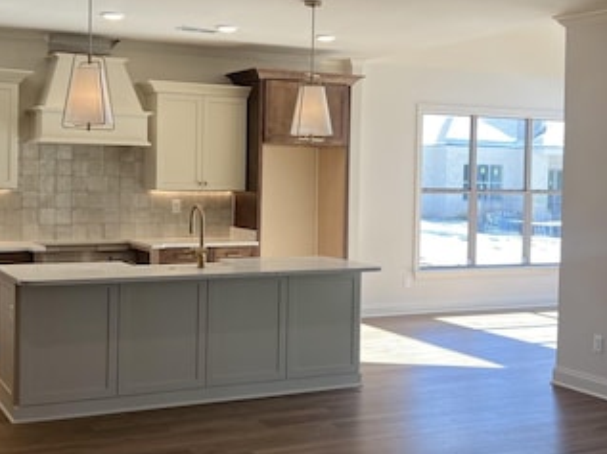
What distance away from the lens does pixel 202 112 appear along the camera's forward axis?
784cm

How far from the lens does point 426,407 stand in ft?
18.2

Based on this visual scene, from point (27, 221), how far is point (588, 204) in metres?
4.41

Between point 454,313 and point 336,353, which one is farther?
point 454,313

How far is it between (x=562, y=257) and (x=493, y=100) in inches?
144

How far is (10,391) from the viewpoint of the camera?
507 cm

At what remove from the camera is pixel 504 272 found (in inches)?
380

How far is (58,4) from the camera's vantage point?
5.94m

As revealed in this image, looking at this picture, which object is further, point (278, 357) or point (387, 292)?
point (387, 292)

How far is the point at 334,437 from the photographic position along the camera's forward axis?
15.9ft

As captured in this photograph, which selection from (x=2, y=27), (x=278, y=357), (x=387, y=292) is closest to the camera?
(x=278, y=357)

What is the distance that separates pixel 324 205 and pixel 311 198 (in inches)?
7.7

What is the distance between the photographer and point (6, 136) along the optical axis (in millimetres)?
7053

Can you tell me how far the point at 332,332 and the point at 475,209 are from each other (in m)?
4.10

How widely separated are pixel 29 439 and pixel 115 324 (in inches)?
31.9

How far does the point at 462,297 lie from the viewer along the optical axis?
941 centimetres

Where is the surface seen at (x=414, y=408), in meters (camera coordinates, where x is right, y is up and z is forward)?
(0.67, -1.09, 5.50)

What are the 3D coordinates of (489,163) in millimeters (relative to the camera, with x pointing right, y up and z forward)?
(1981, 677, 9679)

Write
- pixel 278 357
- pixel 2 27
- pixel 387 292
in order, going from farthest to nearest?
pixel 387 292
pixel 2 27
pixel 278 357

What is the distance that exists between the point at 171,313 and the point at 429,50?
444 cm

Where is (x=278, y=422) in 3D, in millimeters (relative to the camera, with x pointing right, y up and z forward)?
(-140, -1093, 5114)

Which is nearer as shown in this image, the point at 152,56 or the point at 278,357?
the point at 278,357

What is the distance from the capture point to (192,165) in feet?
25.7
